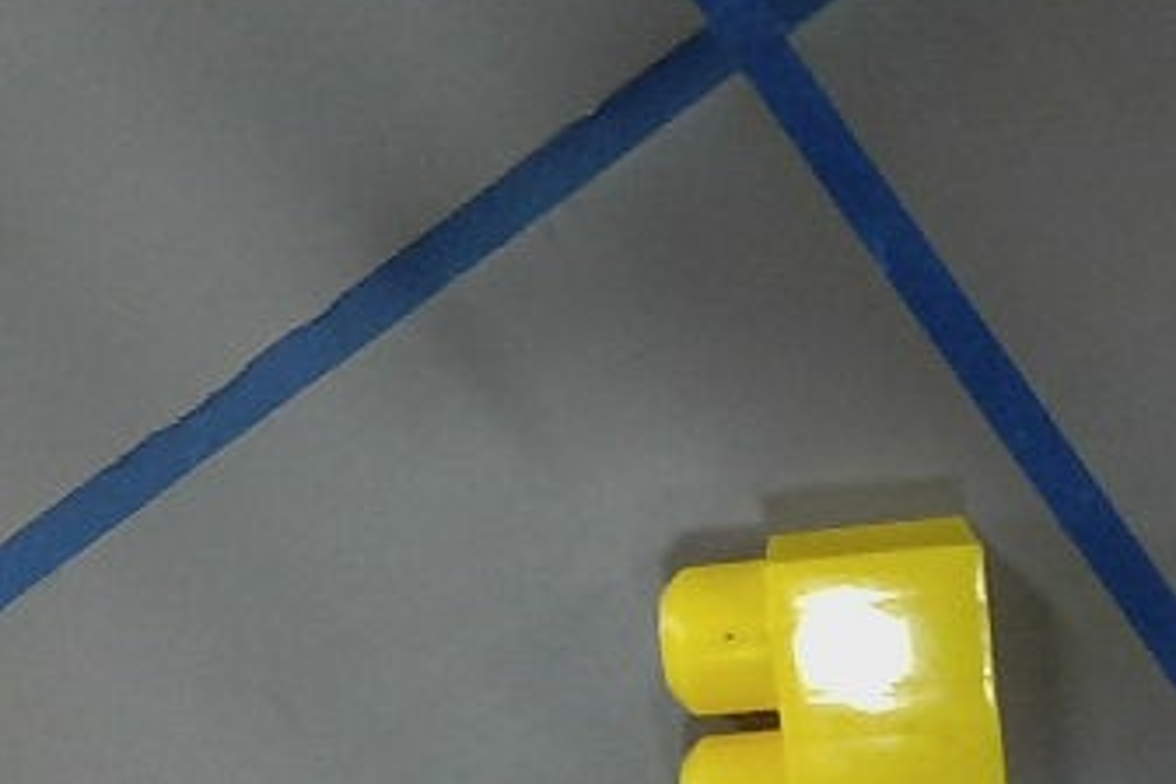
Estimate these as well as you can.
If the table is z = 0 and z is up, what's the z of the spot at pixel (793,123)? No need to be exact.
0.00 m
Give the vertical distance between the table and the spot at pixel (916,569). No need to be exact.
0.03 m
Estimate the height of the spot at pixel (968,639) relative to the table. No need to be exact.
0.03 m
